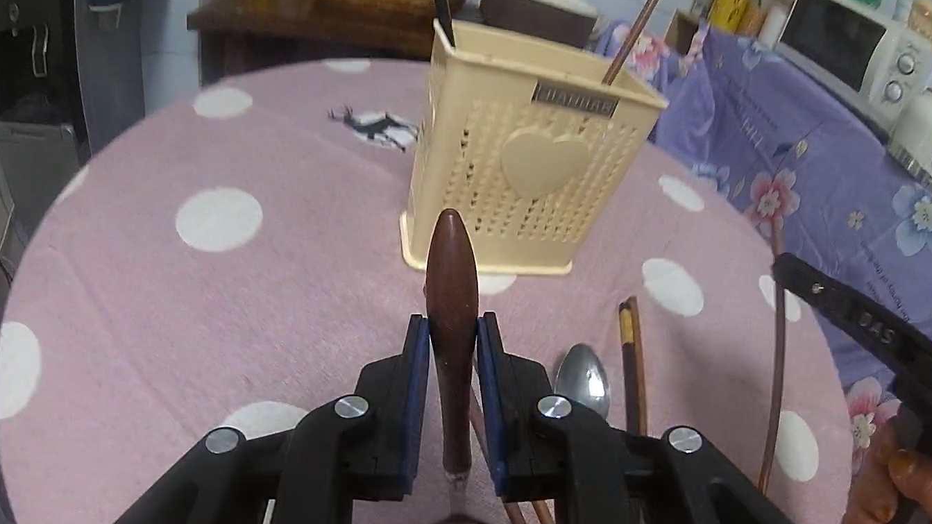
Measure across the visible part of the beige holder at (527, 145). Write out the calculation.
True span ≈ 16.7 cm
Opposite edges: (514, 273), (554, 43)
Span in the image = √((554 - 514)² + (273 - 43)²) = 233 px
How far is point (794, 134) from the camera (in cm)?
68.8
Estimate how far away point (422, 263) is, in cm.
29.4
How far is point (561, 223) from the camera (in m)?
0.289
